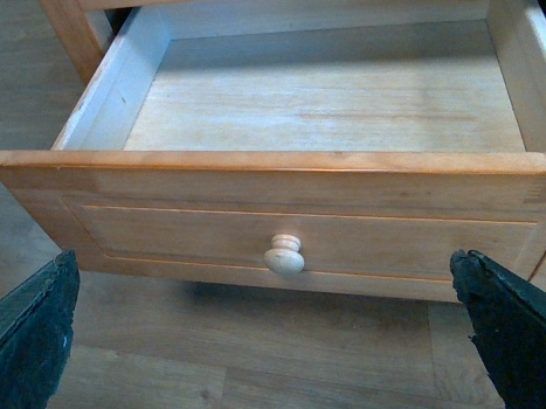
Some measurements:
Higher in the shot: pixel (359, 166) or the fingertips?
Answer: pixel (359, 166)
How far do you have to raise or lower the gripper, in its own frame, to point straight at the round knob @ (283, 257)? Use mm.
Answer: 124 down
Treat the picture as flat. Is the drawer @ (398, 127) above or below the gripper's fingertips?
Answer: above
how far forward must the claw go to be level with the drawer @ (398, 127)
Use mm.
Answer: 271
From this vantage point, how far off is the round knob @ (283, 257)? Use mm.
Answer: 281
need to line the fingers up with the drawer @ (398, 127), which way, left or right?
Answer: right
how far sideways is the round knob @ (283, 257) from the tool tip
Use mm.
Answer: 28 to the right
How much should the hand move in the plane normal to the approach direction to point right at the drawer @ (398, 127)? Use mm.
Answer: 136 to the right, 102 down
